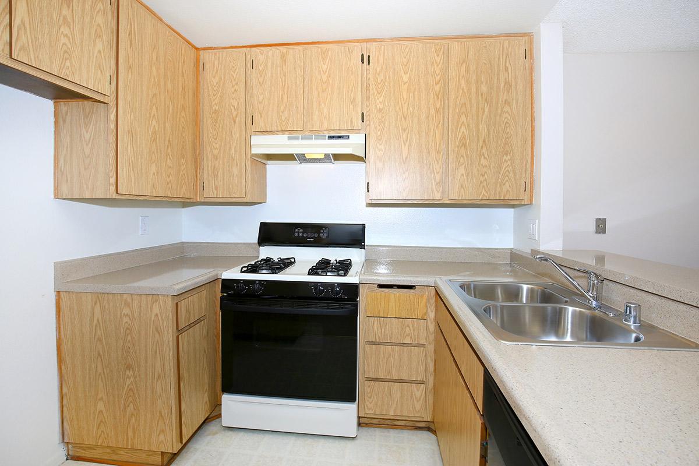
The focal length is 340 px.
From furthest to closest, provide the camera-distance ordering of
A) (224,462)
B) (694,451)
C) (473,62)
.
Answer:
1. (473,62)
2. (224,462)
3. (694,451)

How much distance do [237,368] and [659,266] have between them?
82.6 inches

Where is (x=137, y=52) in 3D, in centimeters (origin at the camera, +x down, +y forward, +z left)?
(-91, 173, 107)

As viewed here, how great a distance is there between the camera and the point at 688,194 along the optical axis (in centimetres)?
236

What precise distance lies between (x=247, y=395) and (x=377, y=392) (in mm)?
737

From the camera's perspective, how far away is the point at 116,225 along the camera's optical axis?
2.02 meters

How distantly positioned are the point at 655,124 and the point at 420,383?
2373 mm

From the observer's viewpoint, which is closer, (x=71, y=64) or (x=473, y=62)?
(x=71, y=64)

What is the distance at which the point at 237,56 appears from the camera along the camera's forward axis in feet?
7.27

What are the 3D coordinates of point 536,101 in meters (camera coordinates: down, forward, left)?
(-0.78, 2.03, -1.11)

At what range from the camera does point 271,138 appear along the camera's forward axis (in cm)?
217

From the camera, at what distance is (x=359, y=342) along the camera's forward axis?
1952mm

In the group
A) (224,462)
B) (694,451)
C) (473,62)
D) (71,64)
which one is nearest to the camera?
(694,451)

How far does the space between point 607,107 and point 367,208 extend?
1798mm

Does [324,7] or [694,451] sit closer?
[694,451]

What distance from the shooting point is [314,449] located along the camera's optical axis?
5.99 feet

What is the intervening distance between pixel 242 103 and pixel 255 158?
1.16 feet

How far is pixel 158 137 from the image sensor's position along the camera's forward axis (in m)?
1.90

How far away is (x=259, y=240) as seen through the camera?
247cm

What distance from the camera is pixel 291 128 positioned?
2.18 metres

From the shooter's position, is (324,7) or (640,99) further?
(640,99)

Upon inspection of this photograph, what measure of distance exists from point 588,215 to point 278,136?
7.22 feet

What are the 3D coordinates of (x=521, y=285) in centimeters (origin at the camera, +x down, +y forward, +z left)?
(27, 173, -87)
